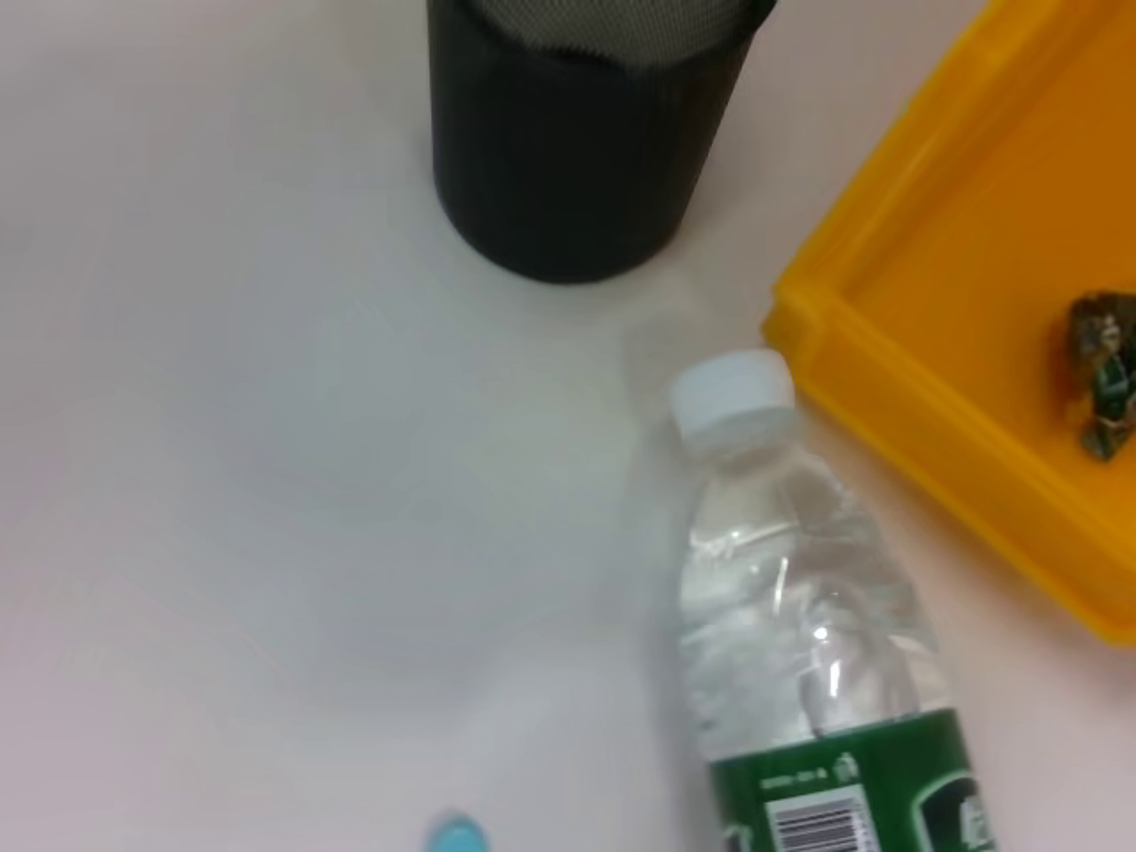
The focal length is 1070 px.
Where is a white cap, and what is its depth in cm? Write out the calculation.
Location: (723, 400)
Endpoints: (674, 418), (790, 380)
Span in the image = sqrt((790 - 674)^2 + (418 - 380)^2) = 122 px
Real span: about 3.0 cm
Depth = focal length * real span / span in the image = 1070 * 3.0 / 122 = 26.3 cm
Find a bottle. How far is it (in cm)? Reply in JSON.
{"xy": [829, 741], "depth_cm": 22.8}
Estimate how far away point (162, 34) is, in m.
0.332
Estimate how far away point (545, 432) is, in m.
0.304
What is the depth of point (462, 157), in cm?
27.9
